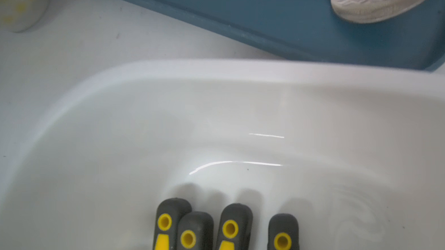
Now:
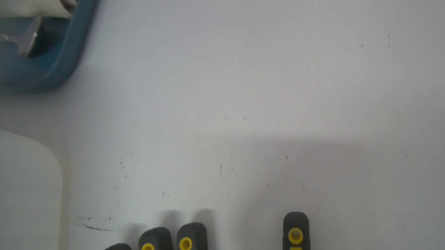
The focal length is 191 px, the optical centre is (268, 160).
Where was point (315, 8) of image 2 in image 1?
out of view
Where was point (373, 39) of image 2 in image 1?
out of view
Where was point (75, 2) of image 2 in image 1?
out of view
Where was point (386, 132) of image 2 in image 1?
out of view
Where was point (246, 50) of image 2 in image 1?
out of view
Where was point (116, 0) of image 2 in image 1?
out of view
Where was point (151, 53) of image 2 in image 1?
out of view
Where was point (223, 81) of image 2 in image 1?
out of view
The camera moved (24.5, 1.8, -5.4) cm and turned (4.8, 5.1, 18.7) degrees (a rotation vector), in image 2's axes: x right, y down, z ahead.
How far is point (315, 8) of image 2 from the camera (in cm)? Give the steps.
Same point in image 1: out of view, so can't triangulate
Depth by eye ~ 15.8 cm
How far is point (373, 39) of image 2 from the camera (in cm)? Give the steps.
Same point in image 1: out of view, so can't triangulate
Depth by eye ~ 14.7 cm
